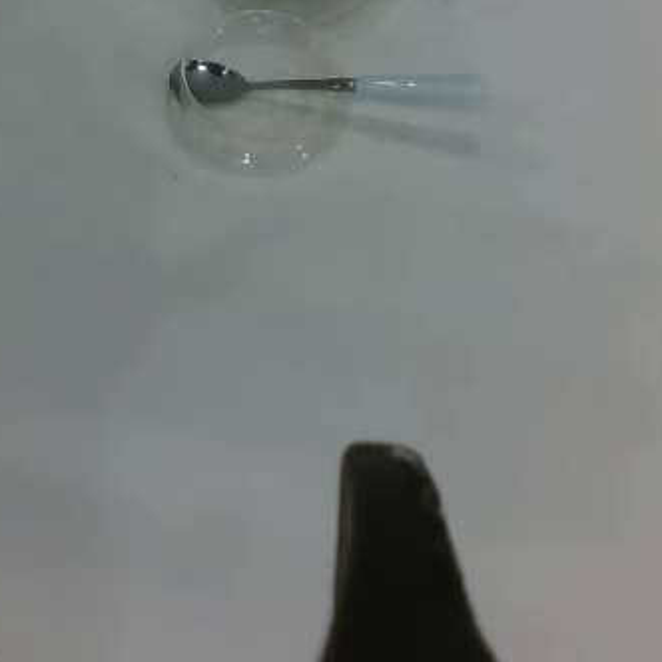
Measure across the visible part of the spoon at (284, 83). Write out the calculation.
Actual size: about 14.8 cm
Edge pixels: (168, 83), (485, 83)
Size in the image = 485 - 168 = 317 px
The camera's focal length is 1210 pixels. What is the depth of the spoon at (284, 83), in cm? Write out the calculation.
Depth = focal length * actual size / size in the image = 1210 * 14.8 / 317 = 56.5 cm
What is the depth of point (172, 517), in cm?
46.8
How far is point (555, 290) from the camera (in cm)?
51.3
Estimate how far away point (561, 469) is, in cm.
47.4
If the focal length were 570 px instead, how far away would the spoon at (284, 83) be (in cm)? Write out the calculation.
Depth = focal length * actual size / size in the image = 570 * 14.8 / 317 = 26.6 cm
